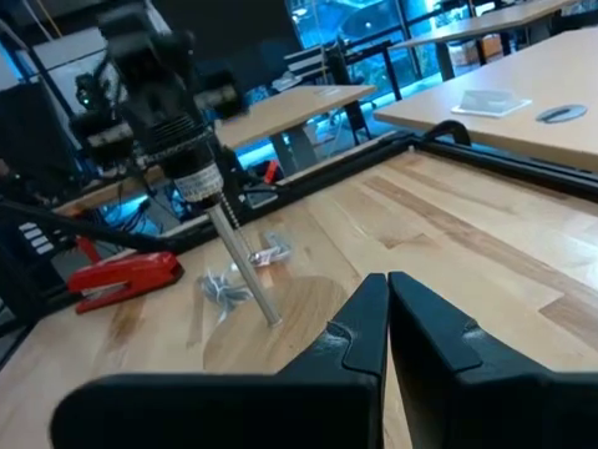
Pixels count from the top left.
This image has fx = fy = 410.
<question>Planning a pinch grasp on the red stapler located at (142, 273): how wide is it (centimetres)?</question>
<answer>around 6.0 cm</answer>
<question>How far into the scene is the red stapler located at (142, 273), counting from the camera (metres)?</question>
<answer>around 0.602 m</answer>
